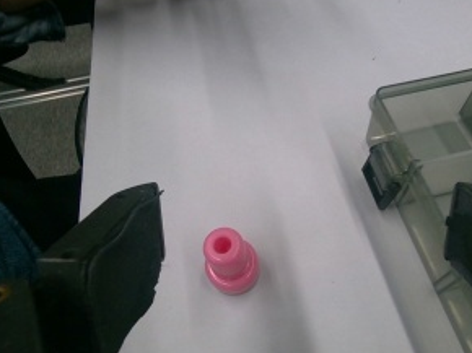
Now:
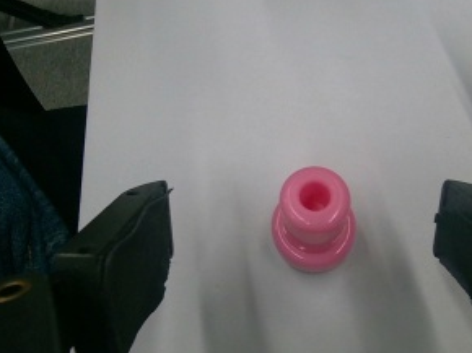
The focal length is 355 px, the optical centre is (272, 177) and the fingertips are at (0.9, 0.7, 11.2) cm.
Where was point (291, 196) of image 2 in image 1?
[209, 246]
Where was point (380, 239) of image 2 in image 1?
[278, 270]
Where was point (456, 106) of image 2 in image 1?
[333, 179]
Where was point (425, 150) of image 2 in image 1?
[312, 210]
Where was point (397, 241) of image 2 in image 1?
[291, 272]
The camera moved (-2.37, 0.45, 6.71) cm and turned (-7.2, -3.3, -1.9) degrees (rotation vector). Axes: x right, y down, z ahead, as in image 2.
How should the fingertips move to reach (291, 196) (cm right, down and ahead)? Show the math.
In image 1: (209, 246)
Lens distortion: small
Corrected for the turn = (209, 246) rotated by (7.2, 3.3, 1.9) degrees = (229, 198)
Disparity in x = 229 - 291 = -62 px
Pixels from centre = 229 - 272 = -43 px
Depth = (focal length × move right - pixels from centre × move ahead) / disparity = (355 × (-2.37) - (-43) × 6.71) / (-62) = (-841.35 - (-288.53)) / (-62) = -552.82 / (-62) = 8.9 cm
Right of the camera = (x - centre x) × depth / focal length = (291 - 272) × 8.9 / 355 = 0.5 cm
Down from the camera = (y - centre y) × depth / focal length = (196 - 177) × 8.9 / 355 = 0.5 cm
From the fingertips = (right, down, depth) - fingertips = (0.5, 0.5, 8.9) - (0.9, 0.7, 11.2) = (-0.4, -0.2, -2.3) cm
Between the fingers? yes
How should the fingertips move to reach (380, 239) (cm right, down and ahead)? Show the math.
In image 1: (278, 270)
Lens distortion: small
Corrected for the turn = (278, 270) rotated by (7.2, 3.3, 1.9) degrees = (296, 224)
Disparity in x = 296 - 380 = -84 px
Pixels from centre = 296 - 272 = 24 px
Depth = (focal length × move right - pixels from centre × move ahead) / disparity = (355 × (-2.37) - 24 × 6.71) / (-84) = (-841.35 - 161.04) / (-84) = -1002.39 / (-84) = 11.9 cm
Right of the camera = (x - centre x) × depth / focal length = (380 - 272) × 11.9 / 355 = 3.6 cm
Down from the camera = (y - centre y) × depth / focal length = (239 - 177) × 11.9 / 355 = 2.1 cm
From the fingertips = (right, down, depth) - fingertips = (3.6, 2.1, 11.9) - (0.9, 0.7, 11.2) = (2.7, 1.4, 0.7) cm
Between the fingers? maybe
